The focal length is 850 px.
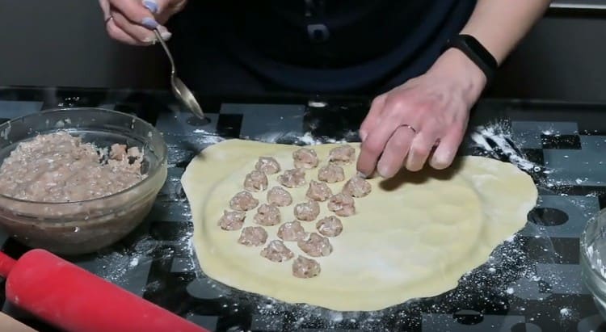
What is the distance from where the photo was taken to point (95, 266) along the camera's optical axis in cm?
99

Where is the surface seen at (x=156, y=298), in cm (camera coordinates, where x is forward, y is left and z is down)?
(94, 16, 15)

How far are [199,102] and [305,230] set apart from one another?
32 centimetres

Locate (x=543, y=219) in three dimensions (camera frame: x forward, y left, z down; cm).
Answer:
(104, -29, 7)

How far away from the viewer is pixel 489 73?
117 centimetres

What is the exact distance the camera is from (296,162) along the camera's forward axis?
115 cm

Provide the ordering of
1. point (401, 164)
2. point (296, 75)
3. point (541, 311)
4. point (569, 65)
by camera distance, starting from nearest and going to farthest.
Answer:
point (541, 311) < point (401, 164) < point (296, 75) < point (569, 65)

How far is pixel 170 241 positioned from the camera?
40.3 inches

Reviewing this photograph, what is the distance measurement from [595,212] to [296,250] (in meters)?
0.37

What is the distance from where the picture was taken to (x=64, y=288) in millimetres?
854

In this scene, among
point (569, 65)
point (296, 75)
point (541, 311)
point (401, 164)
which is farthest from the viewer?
point (569, 65)

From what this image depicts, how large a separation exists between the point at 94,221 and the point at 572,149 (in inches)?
25.0

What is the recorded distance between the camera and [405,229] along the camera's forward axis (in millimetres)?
1026

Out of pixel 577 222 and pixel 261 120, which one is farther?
pixel 261 120

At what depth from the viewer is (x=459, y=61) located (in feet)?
3.81

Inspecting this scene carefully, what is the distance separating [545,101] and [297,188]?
391mm

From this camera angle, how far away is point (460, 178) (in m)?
1.12

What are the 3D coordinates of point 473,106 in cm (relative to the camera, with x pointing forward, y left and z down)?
(120, -24, -8)

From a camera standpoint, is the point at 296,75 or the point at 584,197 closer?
the point at 584,197

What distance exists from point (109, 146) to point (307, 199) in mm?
275

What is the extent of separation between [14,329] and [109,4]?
0.47m

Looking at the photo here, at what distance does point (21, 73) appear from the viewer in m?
2.03

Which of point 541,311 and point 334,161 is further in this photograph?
point 334,161
